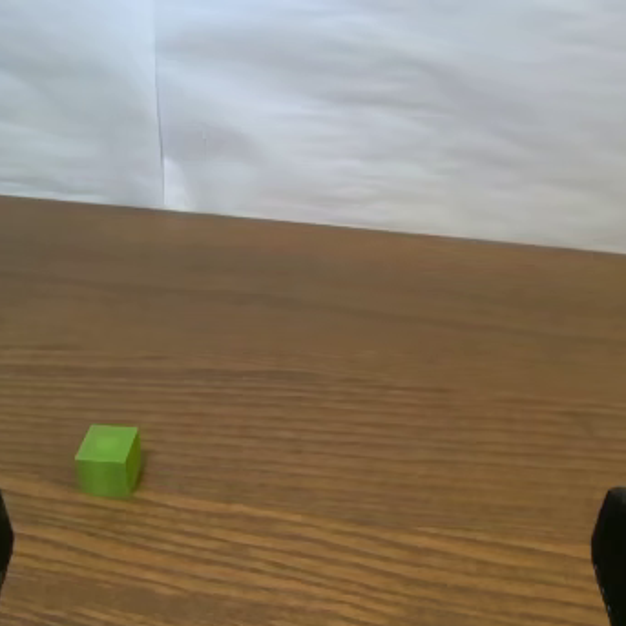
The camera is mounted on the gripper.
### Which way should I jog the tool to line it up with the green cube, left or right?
left

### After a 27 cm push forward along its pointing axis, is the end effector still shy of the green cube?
nope

